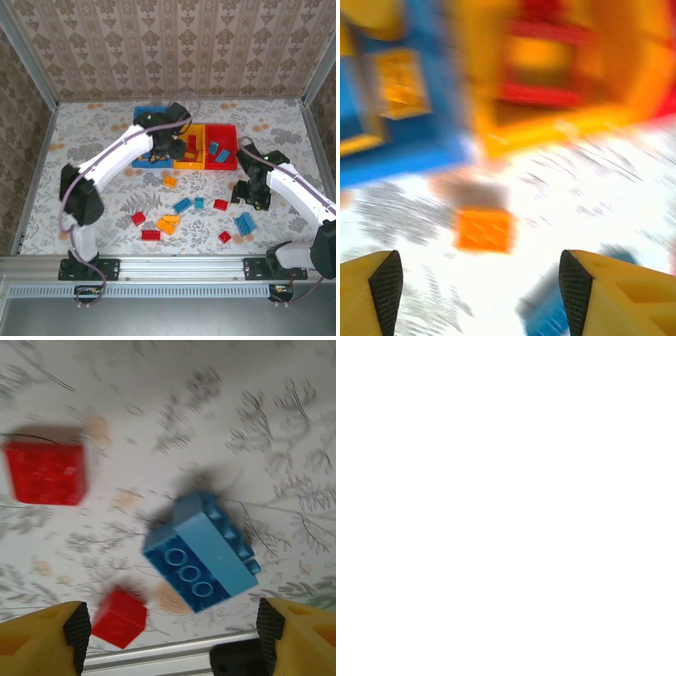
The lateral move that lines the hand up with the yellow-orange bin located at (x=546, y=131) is 5cm right.
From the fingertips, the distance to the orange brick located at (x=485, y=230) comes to 14cm.
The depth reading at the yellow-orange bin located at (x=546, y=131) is 21cm.
